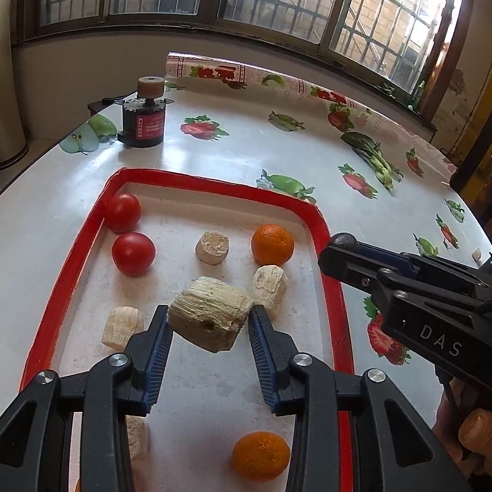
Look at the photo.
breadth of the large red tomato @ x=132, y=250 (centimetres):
3.2
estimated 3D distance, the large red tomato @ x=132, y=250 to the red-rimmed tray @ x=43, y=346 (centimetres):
9.2
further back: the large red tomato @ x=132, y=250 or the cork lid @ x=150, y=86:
cork lid
